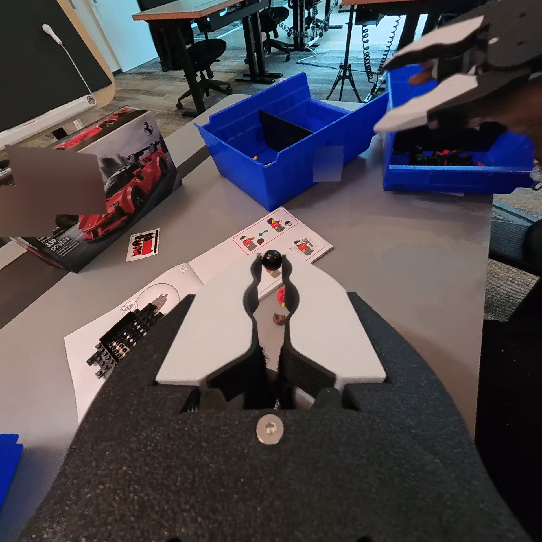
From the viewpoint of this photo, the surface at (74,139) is 33 cm away.
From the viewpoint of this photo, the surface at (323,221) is 38 cm away.
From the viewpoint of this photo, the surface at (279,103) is 50 cm away.
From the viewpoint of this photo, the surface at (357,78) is 256 cm away.
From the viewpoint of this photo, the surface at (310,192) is 43 cm away.
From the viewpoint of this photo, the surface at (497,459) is 19 cm away.
